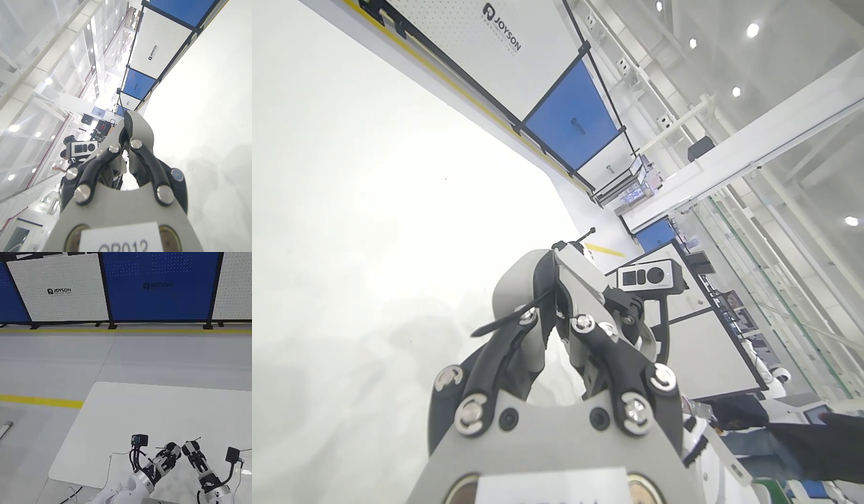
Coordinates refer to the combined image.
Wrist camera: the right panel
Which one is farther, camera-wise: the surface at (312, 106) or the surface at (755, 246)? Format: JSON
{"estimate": "surface at (755, 246)"}
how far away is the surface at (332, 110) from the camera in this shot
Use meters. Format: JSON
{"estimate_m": 0.23}
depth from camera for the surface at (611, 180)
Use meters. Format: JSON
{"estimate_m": 3.76}
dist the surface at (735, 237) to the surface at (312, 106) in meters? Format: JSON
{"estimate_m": 5.34}
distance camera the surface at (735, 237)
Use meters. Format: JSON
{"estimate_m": 4.04}
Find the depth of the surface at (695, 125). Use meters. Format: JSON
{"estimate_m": 3.64}
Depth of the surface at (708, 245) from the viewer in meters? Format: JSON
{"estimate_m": 4.25}
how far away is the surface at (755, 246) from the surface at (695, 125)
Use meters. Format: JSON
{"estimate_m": 2.38}
